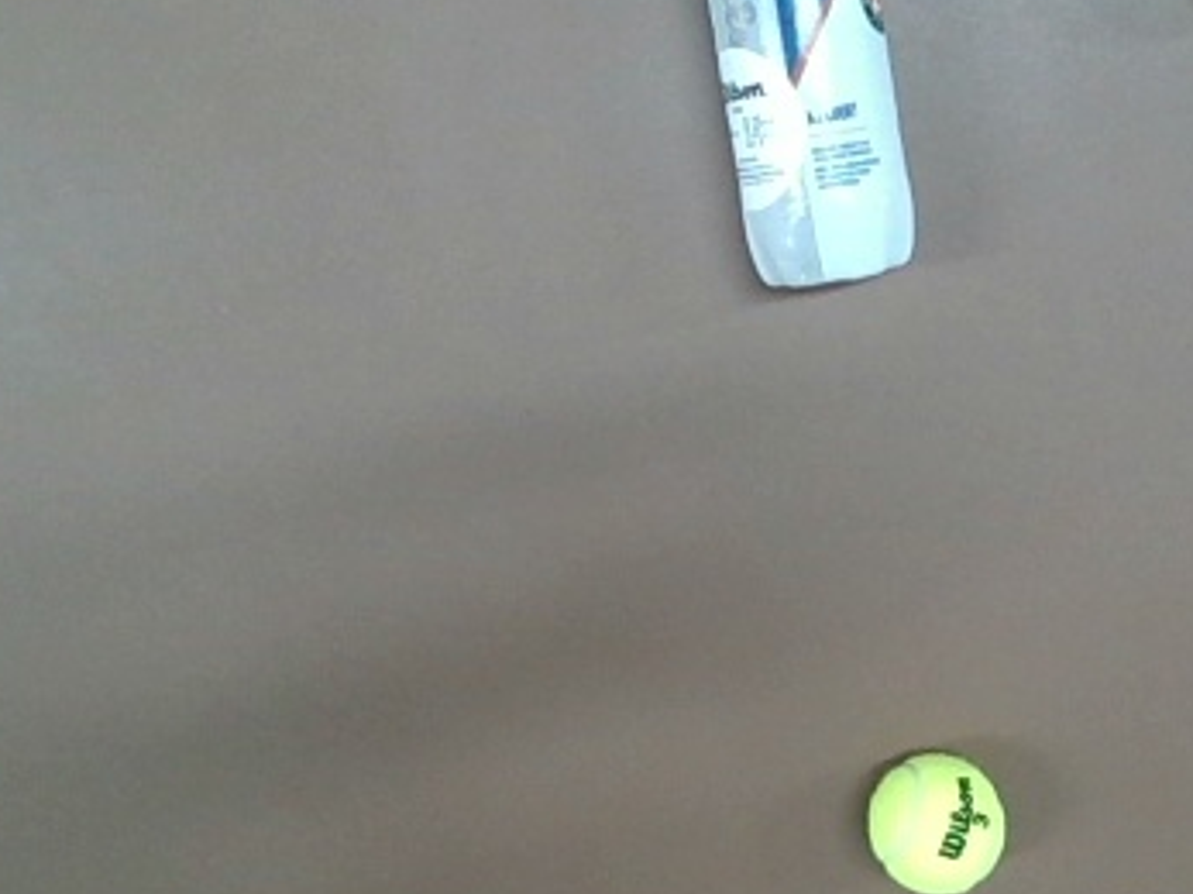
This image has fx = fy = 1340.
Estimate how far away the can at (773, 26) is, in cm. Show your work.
Physical size ≈ 7.1 cm
Edge pixels: (715, 36), (881, 10)
Apparent size = √((881 − 715)² + (36 − 10)²) = 168 px
Depth = focal length × physical size ÷ apparent size = 1340 × 7.1 ÷ 168 = 56.6 cm
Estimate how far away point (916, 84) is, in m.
0.626
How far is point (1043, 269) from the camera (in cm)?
64.6
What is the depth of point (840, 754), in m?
0.698
